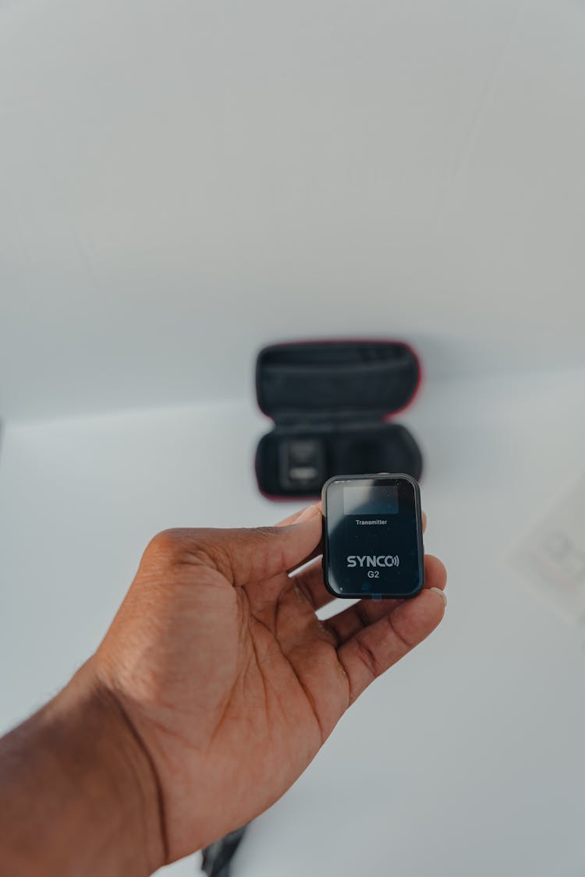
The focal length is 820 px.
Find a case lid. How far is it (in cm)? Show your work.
Location: (335, 379)
Opposite edges: (256, 383), (420, 373)
Apparent size = √((420 - 256)² + (383 - 373)²) = 164 px
Real size ≈ 15.6 cm
Depth = focal length · real size / apparent size = 820 · 15.6 / 164 = 78.0 cm
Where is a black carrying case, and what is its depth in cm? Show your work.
Location: (334, 412)
Opposite edges: (255, 463), (416, 359)
Apparent size = √((416 - 255)² + (463 - 359)²) = 192 px
Real size ≈ 18.5 cm
Depth = focal length · real size / apparent size = 820 · 18.5 / 192 = 79.0 cm
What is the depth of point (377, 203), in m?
0.650
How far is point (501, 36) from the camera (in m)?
0.559
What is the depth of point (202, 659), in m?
0.483
